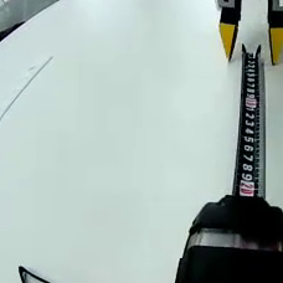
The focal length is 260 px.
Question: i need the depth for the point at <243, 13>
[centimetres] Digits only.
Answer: 45.6

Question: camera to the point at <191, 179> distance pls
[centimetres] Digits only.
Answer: 20.7

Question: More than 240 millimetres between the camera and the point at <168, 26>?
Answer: yes

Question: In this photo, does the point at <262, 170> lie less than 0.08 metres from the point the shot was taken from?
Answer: no

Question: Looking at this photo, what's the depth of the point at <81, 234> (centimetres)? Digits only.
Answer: 20.4

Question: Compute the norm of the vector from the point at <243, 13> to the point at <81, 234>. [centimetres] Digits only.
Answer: 48.4

